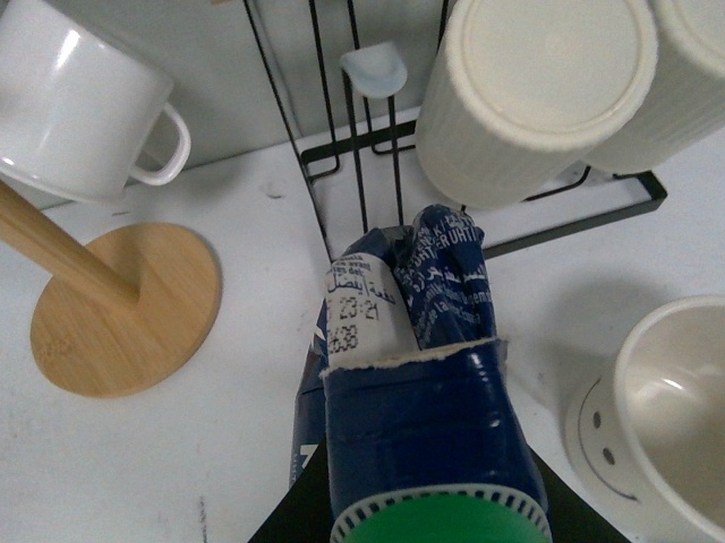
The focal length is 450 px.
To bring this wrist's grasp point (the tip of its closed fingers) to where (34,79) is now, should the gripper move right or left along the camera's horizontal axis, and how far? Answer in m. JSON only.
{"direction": "left", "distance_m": 0.138}

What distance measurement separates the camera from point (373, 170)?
0.34 m

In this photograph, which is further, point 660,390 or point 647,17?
point 660,390

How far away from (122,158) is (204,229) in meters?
0.12

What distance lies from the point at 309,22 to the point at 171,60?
0.272 feet

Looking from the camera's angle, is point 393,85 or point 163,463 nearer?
point 393,85

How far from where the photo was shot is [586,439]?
206 mm

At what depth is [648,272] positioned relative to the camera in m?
0.28

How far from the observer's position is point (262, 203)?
340 mm

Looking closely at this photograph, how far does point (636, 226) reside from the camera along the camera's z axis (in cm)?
29.9

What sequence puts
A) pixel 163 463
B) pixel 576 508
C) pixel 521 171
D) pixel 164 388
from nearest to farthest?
1. pixel 576 508
2. pixel 521 171
3. pixel 163 463
4. pixel 164 388

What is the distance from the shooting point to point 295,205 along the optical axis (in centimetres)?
33.5

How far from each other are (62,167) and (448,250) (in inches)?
7.40

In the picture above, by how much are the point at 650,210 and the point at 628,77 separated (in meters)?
0.18

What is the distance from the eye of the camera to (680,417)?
0.24 metres

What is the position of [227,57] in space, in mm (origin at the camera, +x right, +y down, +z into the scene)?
(-80, -131, 266)

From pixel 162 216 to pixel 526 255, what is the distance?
0.874ft

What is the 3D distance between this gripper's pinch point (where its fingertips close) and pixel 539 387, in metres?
0.18

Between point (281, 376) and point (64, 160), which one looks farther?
point (281, 376)

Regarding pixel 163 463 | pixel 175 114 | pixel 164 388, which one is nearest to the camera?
pixel 175 114

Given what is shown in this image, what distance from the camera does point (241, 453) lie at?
25.6 cm

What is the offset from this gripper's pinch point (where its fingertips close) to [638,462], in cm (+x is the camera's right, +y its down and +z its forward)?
(8.7, 4.2, 5.3)

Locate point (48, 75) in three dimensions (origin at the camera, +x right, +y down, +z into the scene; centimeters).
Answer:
(-12.4, -8.0, 17.6)

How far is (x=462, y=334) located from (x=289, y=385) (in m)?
0.23

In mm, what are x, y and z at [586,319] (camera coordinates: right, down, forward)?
(136, 25, 272)

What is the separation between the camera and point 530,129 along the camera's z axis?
154mm

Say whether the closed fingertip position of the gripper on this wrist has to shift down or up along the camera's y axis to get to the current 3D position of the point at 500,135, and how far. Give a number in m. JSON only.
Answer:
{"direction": "up", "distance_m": 0.071}
